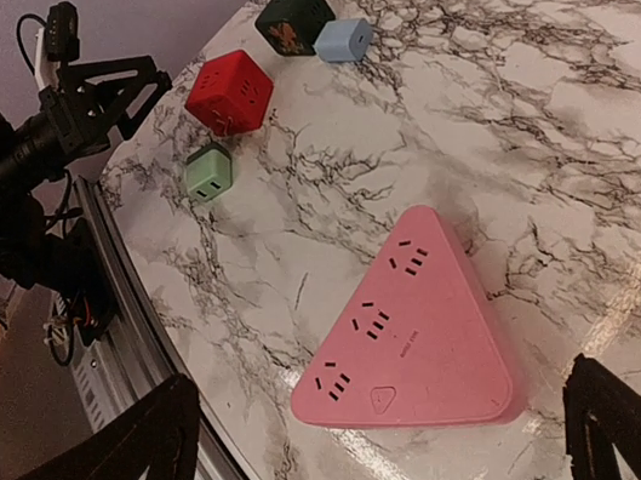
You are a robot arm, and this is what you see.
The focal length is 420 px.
(1) Should the pink power strip be moved right in order to line up with the stationary gripper? Yes or no?
Solution: no
(2) Is the dark green socket cube @ (x=297, y=13) to the left of the robot's fingers? Yes or no?
Solution: yes
(3) Is the pink power strip to the left or right of the red plug in the image?
Solution: right
